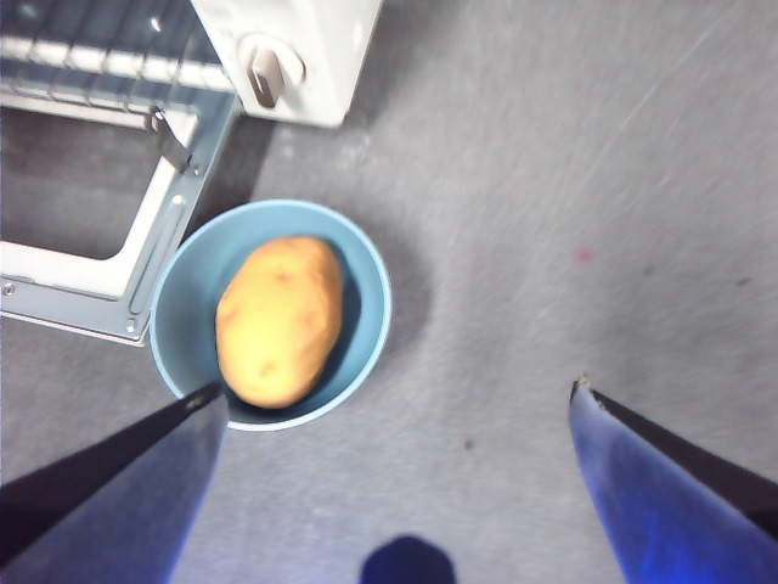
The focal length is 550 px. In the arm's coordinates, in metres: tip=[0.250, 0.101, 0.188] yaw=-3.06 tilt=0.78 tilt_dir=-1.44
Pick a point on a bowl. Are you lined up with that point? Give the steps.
Bowl: at (366, 293)
Going straight down, the gripper lands at: (409, 467)
Gap right in the picture: about -0.025 m
Gap up in the picture: about 0.090 m
Picture right, in the arm's axes = (cos(yaw), sin(yaw)) = (cos(-3.06), sin(-3.06)) = (-0.997, -0.082)
Picture up, in the arm's axes = (-sin(yaw), cos(yaw)) = (0.082, -0.997)
Move = gap right * picture right + gap up * picture up = -0.025 * (-0.997, -0.082) + 0.090 * (0.082, -0.997) = (0.032, -0.088) m
Target = tip + move = (0.250, 0.101) + (0.032, -0.088) = (0.282, 0.013) m
Distance to move = sqrt(0.032^2 + (-0.088)^2) = 0.094 m
Lined up (within 0.02 m)? 0.094 >= 0.02, so no
